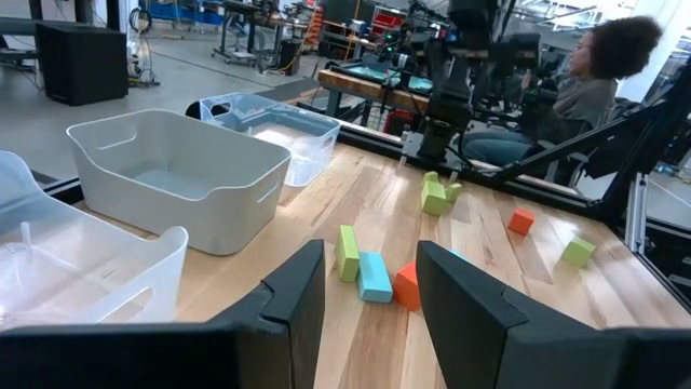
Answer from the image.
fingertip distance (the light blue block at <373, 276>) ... 24.7 centimeters.
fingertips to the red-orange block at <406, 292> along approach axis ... 18.9 centimeters.
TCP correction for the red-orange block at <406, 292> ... 4.6 centimeters to the right, 14.5 centimeters down.
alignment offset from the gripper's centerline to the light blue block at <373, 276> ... 1.4 centimeters to the right, 13.7 centimeters down.
